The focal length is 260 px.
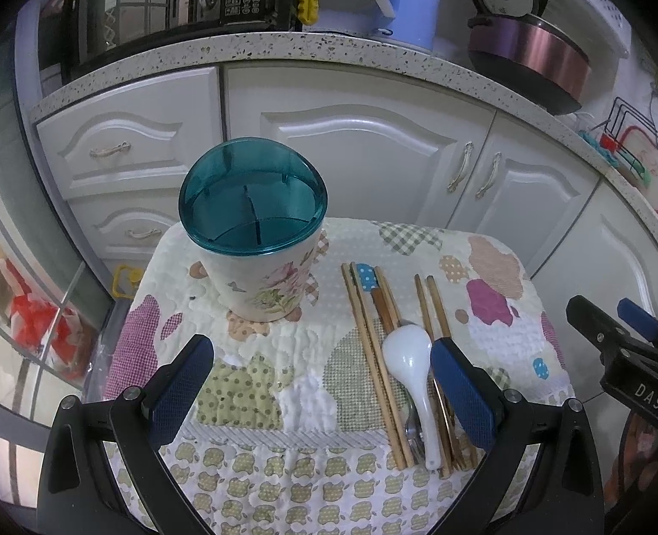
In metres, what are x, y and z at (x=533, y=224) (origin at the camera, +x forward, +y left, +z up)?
(0.514, -0.522, 0.109)

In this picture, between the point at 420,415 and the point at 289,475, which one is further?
the point at 420,415

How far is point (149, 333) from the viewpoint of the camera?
8.82 inches

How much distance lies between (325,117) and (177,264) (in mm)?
294

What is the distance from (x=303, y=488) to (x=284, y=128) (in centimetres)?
44.4

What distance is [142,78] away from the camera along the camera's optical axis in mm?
237

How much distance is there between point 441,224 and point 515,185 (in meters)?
0.19

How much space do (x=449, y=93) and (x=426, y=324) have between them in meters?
0.34

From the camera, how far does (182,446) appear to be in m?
0.16

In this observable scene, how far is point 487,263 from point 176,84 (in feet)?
1.77

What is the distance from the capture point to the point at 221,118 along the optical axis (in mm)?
328

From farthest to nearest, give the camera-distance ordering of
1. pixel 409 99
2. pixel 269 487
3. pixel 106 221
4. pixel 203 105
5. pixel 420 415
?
pixel 106 221
pixel 409 99
pixel 203 105
pixel 420 415
pixel 269 487

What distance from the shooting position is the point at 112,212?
16.81 inches

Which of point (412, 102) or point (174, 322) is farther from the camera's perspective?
point (412, 102)

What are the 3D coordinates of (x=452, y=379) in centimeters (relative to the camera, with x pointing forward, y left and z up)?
(8.8, -4.9, -4.4)

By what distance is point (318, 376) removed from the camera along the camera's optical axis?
0.23 meters

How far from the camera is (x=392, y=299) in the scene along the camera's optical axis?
0.29m

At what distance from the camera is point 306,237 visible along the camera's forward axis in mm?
184

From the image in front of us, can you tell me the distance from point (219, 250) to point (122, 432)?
135mm

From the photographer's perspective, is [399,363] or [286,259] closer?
[286,259]

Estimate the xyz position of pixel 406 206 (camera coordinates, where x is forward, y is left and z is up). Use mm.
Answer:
(483, -150, 116)

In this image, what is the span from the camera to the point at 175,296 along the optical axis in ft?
0.85

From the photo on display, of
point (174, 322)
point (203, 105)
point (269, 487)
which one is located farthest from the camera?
point (203, 105)
